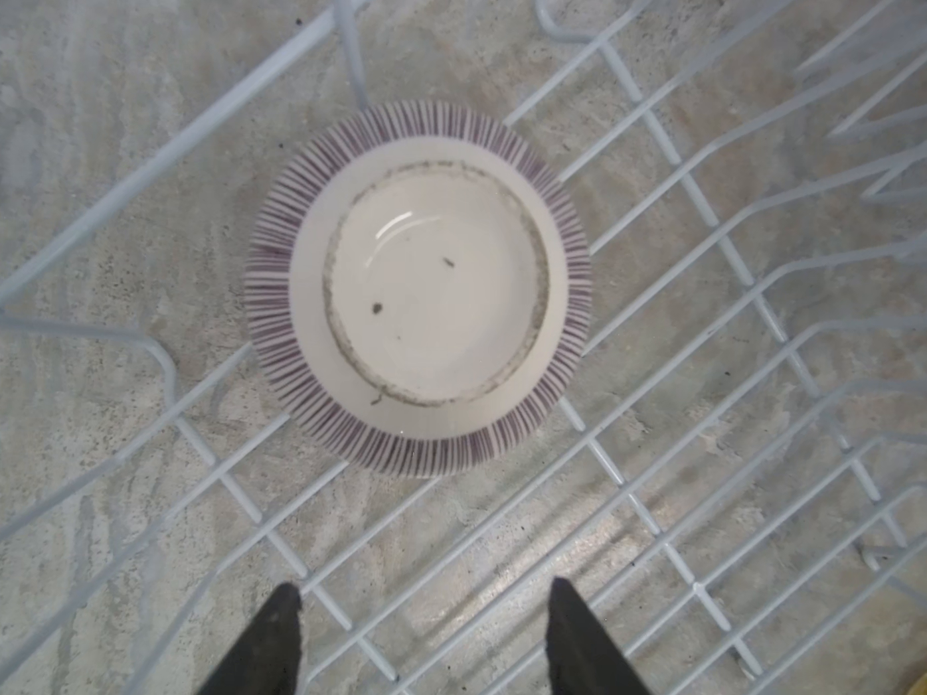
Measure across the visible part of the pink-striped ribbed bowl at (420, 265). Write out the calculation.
True size ≈ 9.0 cm
Edges: (257, 356), (578, 221)
Apparent size = √((578 − 257)² + (356 − 221)²) = 348 px
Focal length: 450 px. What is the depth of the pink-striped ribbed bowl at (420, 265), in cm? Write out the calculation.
Depth = focal length × true size / apparent size = 450 × 9.0 / 348 = 11.6 cm
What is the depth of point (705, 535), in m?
0.201
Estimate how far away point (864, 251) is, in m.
0.196
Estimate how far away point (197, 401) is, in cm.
17.5
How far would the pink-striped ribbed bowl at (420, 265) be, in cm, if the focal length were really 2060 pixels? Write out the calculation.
Depth = focal length × true size / apparent size = 2060 × 9.0 / 348 = 53.3 cm
